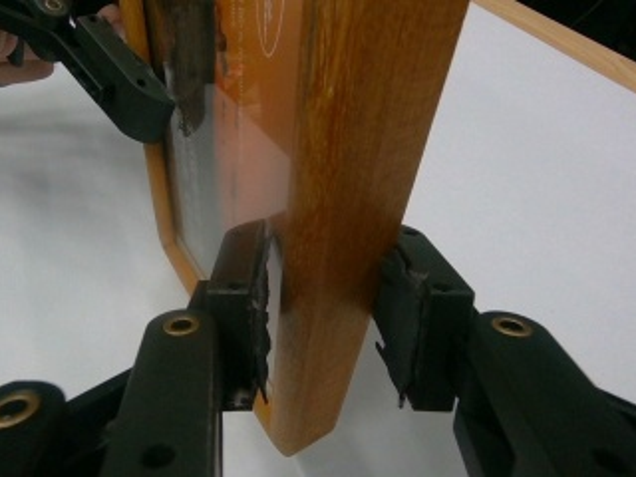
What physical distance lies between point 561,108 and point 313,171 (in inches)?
13.49

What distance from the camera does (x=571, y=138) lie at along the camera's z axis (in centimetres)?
32.0

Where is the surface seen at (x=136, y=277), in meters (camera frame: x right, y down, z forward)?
(-0.093, 0.020, 0.213)

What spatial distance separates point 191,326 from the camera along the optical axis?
2.76 inches

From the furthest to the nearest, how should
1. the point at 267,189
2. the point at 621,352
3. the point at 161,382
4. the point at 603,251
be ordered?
the point at 603,251, the point at 621,352, the point at 267,189, the point at 161,382

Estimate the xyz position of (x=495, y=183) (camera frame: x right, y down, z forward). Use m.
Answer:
(0.110, -0.034, 0.281)

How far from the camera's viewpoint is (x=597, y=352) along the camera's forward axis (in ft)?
0.692

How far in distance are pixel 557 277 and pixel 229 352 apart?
21.5 centimetres

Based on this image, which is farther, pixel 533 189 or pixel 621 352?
pixel 533 189

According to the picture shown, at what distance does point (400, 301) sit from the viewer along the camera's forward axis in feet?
0.278

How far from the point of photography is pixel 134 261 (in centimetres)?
21.9

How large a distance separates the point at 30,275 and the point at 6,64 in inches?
4.00

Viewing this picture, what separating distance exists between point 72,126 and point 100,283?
141 millimetres

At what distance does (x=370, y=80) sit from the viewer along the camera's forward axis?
6.3 centimetres

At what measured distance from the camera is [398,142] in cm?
7.4

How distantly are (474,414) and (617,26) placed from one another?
1607 mm

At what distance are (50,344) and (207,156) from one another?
0.425ft

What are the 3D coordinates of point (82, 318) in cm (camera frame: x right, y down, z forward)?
(-11.2, 3.8, 19.5)

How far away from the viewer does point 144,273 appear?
21.5 cm

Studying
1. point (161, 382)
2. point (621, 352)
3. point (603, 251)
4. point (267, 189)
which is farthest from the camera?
point (603, 251)

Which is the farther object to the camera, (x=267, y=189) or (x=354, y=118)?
(x=267, y=189)

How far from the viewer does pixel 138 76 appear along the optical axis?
12.9 cm
